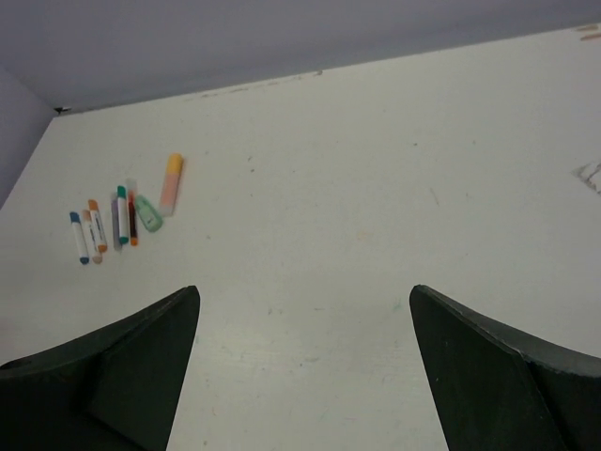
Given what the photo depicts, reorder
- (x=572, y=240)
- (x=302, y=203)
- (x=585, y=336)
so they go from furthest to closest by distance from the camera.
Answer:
(x=302, y=203) → (x=572, y=240) → (x=585, y=336)

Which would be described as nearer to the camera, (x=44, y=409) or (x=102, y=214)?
(x=44, y=409)

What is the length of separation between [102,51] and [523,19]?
74.5 centimetres

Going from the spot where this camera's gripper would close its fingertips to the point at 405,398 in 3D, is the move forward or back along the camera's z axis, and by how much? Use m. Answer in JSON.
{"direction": "forward", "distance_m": 0.224}

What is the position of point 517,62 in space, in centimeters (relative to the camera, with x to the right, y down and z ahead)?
(30.4, -24.4, 52.8)

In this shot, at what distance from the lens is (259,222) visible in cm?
53.2

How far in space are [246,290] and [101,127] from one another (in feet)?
1.79

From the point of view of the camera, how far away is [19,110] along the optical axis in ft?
2.69

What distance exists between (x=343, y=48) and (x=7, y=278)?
0.71 meters

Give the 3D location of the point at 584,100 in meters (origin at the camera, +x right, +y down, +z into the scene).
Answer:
(0.356, -0.169, 0.469)

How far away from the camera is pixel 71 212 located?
66.3cm

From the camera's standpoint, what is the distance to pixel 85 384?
0.07 meters

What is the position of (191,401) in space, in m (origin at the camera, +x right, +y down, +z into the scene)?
(-0.140, 0.203, 0.438)

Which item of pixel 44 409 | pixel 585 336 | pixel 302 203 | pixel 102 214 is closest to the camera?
pixel 44 409

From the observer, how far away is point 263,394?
41.7 centimetres

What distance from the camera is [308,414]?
0.39m

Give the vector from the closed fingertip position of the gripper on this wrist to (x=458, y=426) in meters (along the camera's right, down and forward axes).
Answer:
(0.044, 0.037, -0.046)

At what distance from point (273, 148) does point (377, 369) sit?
0.37 m

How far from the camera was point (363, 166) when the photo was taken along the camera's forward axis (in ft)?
1.72

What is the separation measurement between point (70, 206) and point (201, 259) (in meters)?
0.33

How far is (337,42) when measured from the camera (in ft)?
2.08

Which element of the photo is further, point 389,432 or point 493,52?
point 493,52

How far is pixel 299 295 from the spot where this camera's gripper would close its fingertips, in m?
0.32

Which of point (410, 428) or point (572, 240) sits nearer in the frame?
point (410, 428)

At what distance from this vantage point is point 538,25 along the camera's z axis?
563mm

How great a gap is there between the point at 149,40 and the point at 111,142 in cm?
21.0

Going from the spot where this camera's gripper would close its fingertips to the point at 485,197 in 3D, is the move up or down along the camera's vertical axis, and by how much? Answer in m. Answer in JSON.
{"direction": "up", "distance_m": 0.059}
